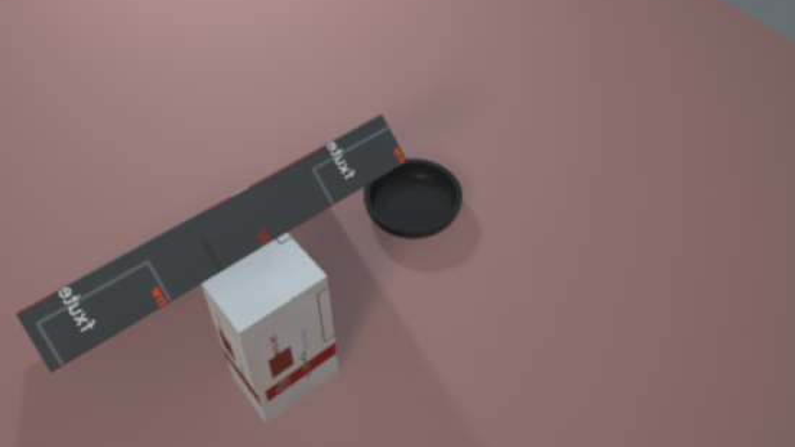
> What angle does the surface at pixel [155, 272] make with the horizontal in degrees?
41 degrees
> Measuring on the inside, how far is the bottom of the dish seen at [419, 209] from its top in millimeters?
10 mm
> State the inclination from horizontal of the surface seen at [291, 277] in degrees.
0 degrees
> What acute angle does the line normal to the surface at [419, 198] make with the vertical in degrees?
0 degrees
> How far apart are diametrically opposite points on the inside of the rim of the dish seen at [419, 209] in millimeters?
55 mm
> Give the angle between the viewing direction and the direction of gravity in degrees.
40 degrees
